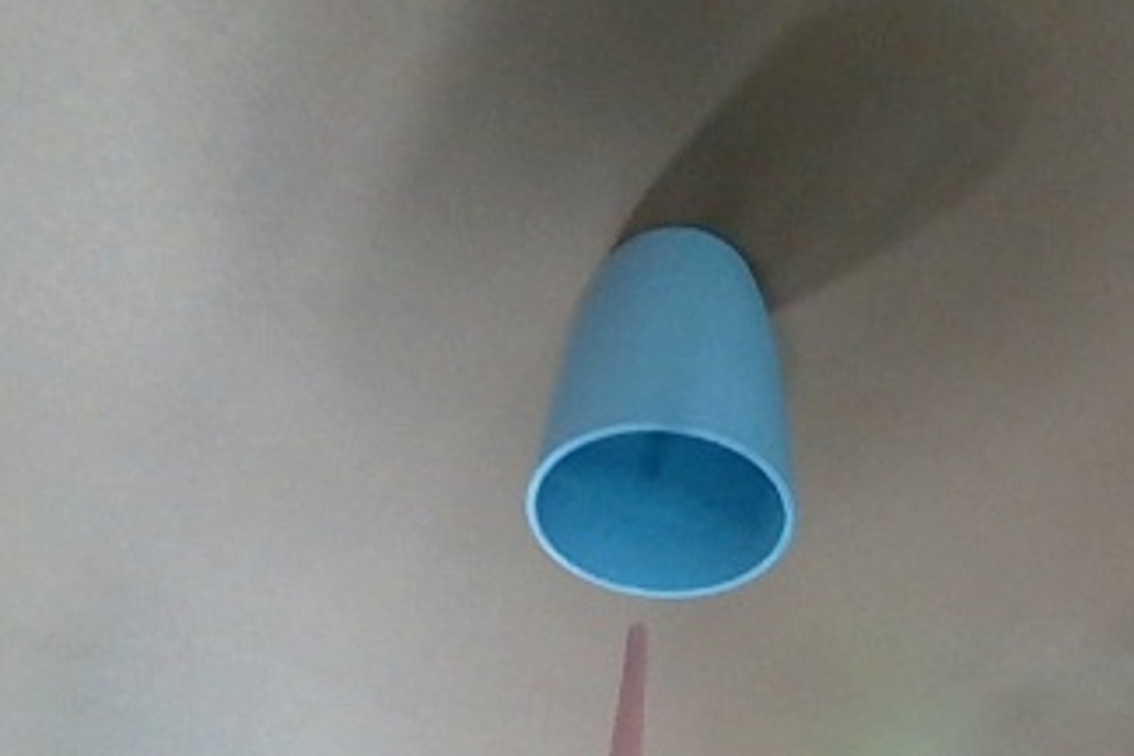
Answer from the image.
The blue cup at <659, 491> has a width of 0.067m.
